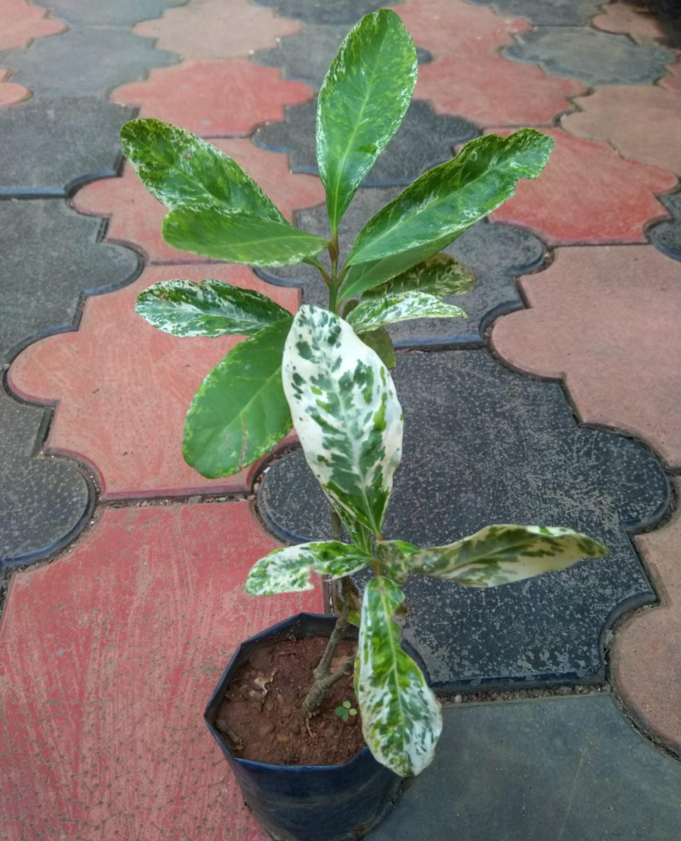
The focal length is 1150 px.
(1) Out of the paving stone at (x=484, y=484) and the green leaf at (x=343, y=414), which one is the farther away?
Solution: paving stone
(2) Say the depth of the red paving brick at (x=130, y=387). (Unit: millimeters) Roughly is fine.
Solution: 821
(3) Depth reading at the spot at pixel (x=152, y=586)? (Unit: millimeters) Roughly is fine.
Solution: 688
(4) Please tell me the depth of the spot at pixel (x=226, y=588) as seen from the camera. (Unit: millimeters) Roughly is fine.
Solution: 687
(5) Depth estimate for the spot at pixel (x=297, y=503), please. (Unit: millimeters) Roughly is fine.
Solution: 737
